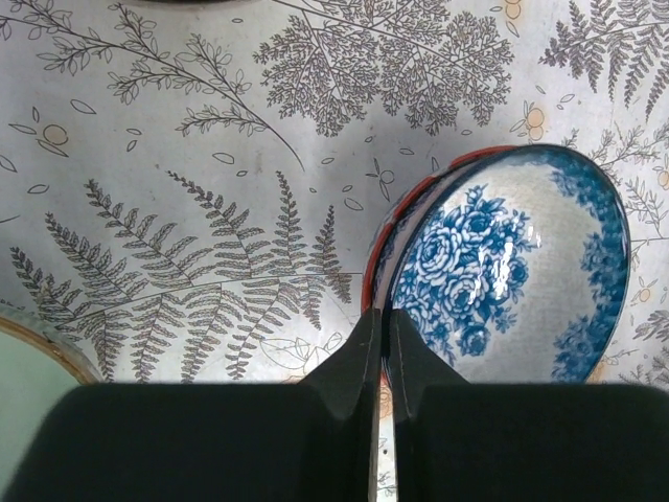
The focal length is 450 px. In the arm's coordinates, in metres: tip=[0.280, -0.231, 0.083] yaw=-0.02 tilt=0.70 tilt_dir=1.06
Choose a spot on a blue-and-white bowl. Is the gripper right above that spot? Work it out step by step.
Blue-and-white bowl: at (508, 284)
Where the gripper would land: (333, 257)
Offset right in the image ≈ 0.060 m
Offset up in the image ≈ -0.004 m
Image right, in the arm's axes = (cos(yaw), sin(yaw)) = (cos(-0.02), sin(-0.02)) = (1.000, -0.020)
Image up, in the arm's axes = (-sin(yaw), cos(yaw)) = (0.020, 1.000)
Move = offset right × image right + offset up × image up = 0.060 × (1.000, -0.020) + (-0.004) × (0.020, 1.000) = (0.060, -0.005) m
Goal = tip + move = (0.280, -0.231) + (0.060, -0.005) = (0.340, -0.236) m
Length of the move = √(0.060² + (-0.005)²) = 0.060 m
Lined up (within 0.02 m)? 0.060 ≥ 0.02, so no
